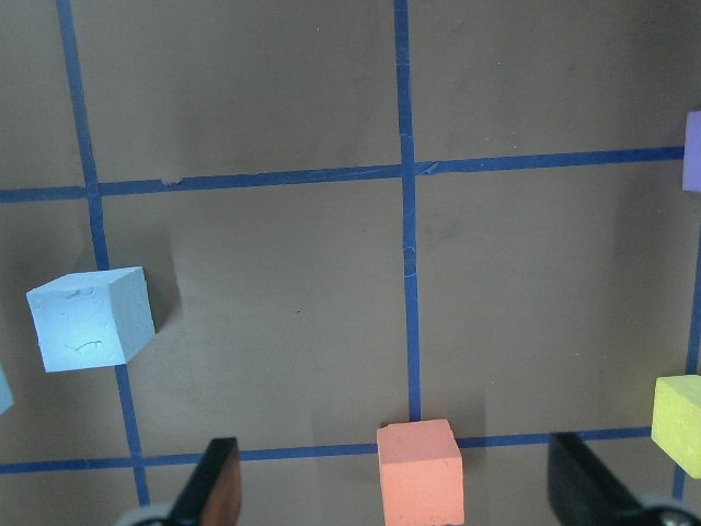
I want to know how far the spot at [56, 168] is from the camera.
About 0.388m
Find the real distance, not the image one, between the spot at [308, 27] and the spot at [56, 168].
About 0.218m
depth of the spot at [162, 69]
About 0.372m
What depth does the camera see the spot at [423, 159] at?
About 0.388m
From this vantage point, how far off is the spot at [165, 308]?
About 0.414m
I need the actual distance from the spot at [470, 77] to the spot at [161, 322], not the on-screen one.
About 0.308m
What's the depth of the spot at [308, 27] in this frame?
About 0.366m
Between the spot at [162, 69] and the spot at [423, 159], how far is it?
About 0.203m
